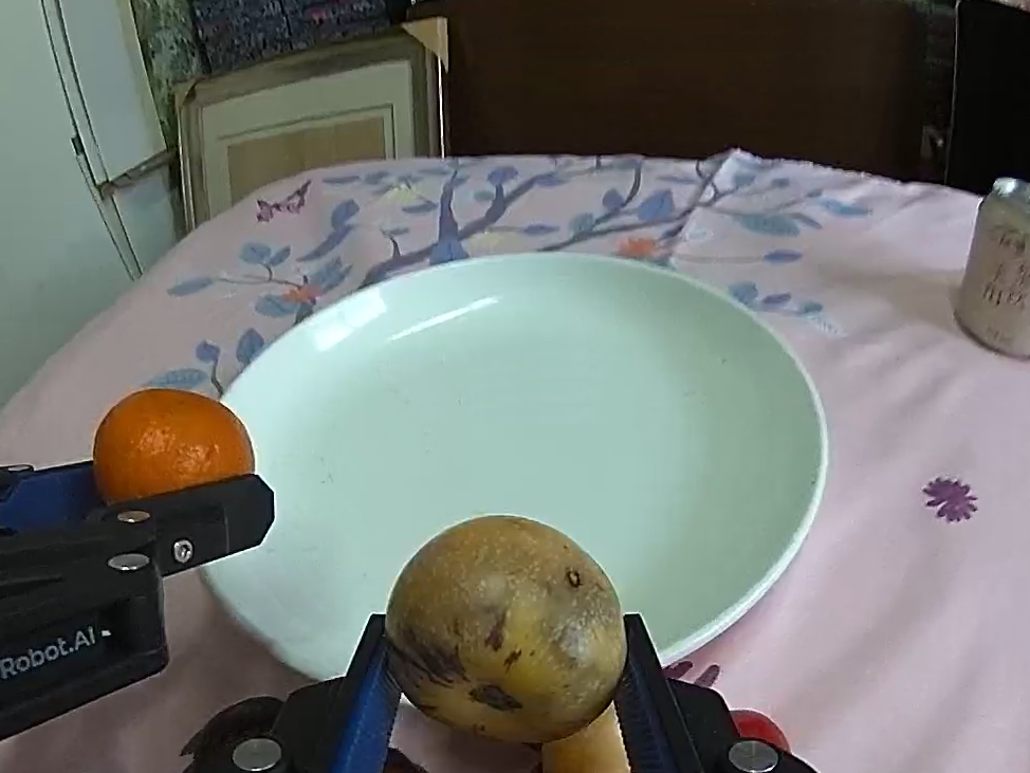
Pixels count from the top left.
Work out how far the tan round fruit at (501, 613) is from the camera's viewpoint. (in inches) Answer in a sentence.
The tan round fruit at (501, 613) appears at a camera distance of 3.8 in.

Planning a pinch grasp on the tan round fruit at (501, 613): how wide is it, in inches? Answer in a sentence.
To grasp the tan round fruit at (501, 613), the gripper must open about 1.6 in.

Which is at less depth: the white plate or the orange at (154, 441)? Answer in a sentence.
Of the orange at (154, 441) and the white plate, the one nearer the lens is the orange.

